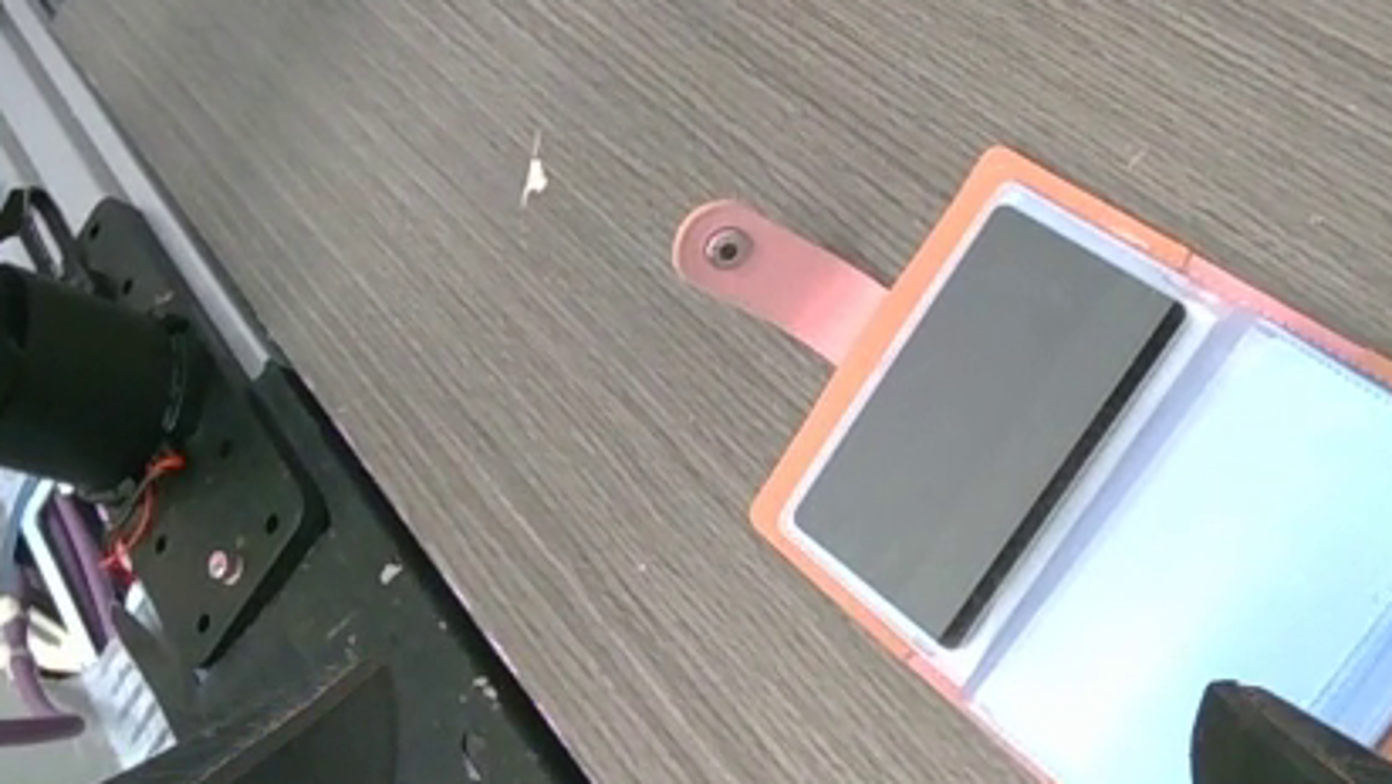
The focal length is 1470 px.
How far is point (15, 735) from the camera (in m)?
0.452
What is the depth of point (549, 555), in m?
0.388
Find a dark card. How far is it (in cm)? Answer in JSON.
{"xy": [981, 417], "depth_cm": 31.6}
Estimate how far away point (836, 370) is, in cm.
34.3
